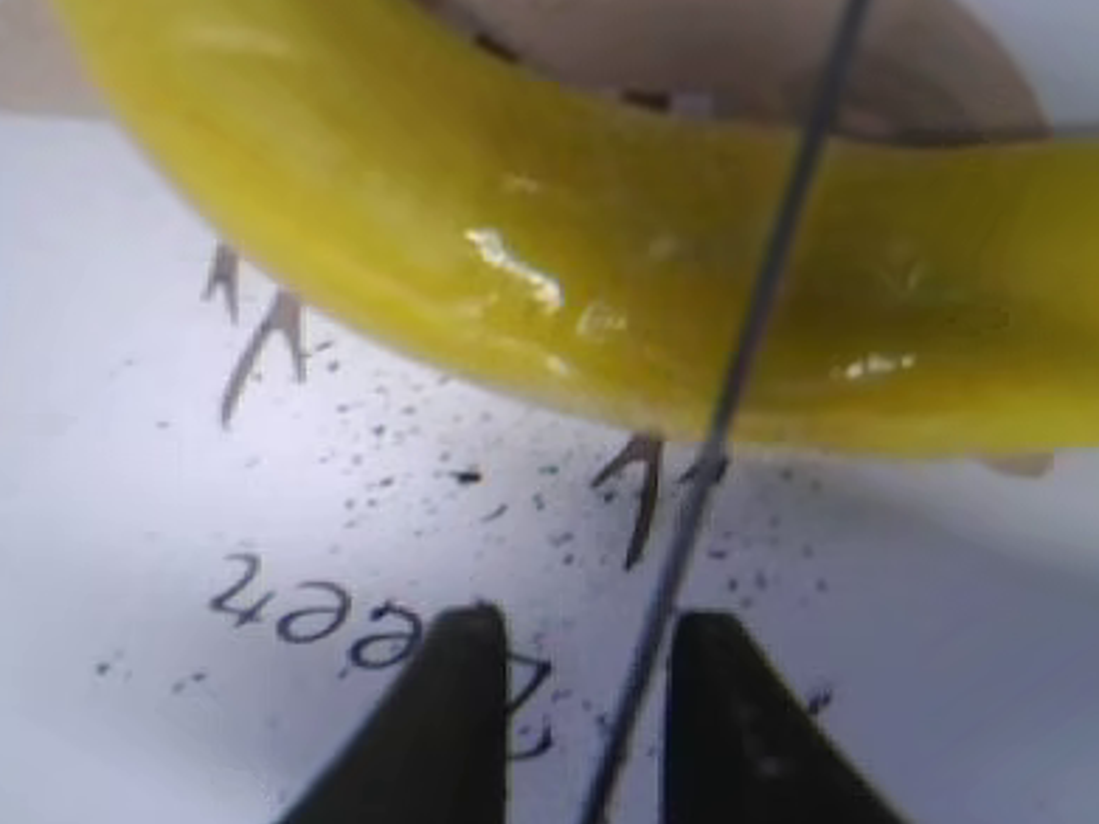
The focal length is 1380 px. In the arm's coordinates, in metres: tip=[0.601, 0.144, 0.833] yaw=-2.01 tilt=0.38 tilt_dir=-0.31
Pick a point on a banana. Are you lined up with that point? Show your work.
Banana: at (588, 260)
Spot straight below the gripper: (607, 623)
Error right in the picture ≈ -0.002 m
Error up in the picture ≈ 0.041 m
Picture right, in the arm's axes = (cos(yaw), sin(yaw)) = (cos(-2.01), sin(-2.01)) = (-0.425, -0.905)
Picture up, in the arm's axes = (-sin(yaw), cos(yaw)) = (0.905, -0.425)
Move = error right × picture right + error up × picture up = -0.002 × (-0.425, -0.905) + 0.041 × (0.905, -0.425) = (0.038, -0.016) m
New position = tip + move = (0.601, 0.144) + (0.038, -0.016) = (0.639, 0.128) m
Distance to move = √(0.038² + (-0.016)²) = 0.041 m
Lined up (within 0.02 m)? 0.041 ≥ 0.02, so no
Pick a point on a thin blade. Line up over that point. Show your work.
Thin blade: at (785, 201)
Spot straight below the gripper: (607, 623)
Error right in the picture ≈ 0.018 m
Error up in the picture ≈ 0.048 m
Picture right, in the arm's axes = (cos(yaw), sin(yaw)) = (cos(-2.01), sin(-2.01)) = (-0.425, -0.905)
Picture up, in the arm's axes = (-sin(yaw), cos(yaw)) = (0.905, -0.425)
Move = error right × picture right + error up × picture up = 0.018 × (-0.425, -0.905) + 0.048 × (0.905, -0.425) = (0.036, -0.037) m
New position = tip + move = (0.601, 0.144) + (0.036, -0.037) = (0.637, 0.107) m
Distance to move = √(0.036² + (-0.037)²) = 0.052 m
Already lined up (within 0.02 m)? 0.052 ≥ 0.02, so no
